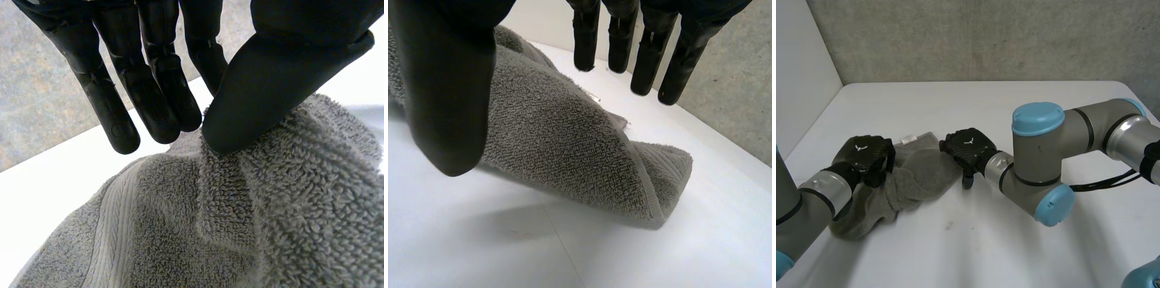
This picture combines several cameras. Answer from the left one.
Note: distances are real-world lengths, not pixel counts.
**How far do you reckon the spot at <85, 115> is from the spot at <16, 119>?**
About 0.16m

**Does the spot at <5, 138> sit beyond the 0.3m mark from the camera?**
Yes

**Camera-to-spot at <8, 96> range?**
About 0.56m

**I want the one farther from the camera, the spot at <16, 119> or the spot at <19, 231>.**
The spot at <16, 119>

